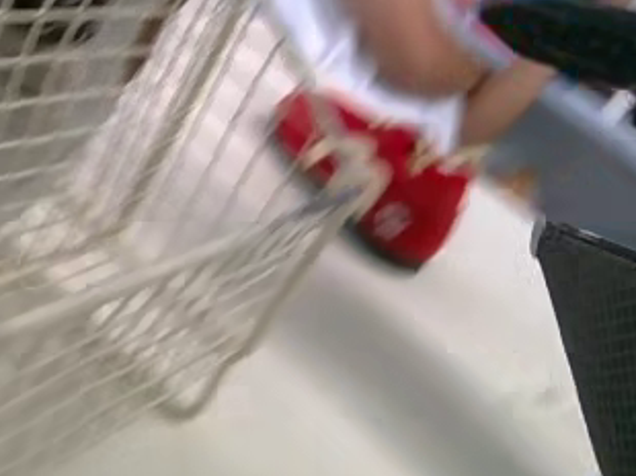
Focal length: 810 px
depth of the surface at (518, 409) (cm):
43.8
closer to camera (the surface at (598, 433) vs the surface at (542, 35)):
surface at (598, 433)
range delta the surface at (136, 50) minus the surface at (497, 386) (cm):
-22.0
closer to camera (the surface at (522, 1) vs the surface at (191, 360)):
surface at (191, 360)
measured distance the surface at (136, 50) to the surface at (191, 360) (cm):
11.6
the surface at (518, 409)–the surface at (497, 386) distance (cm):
1.6
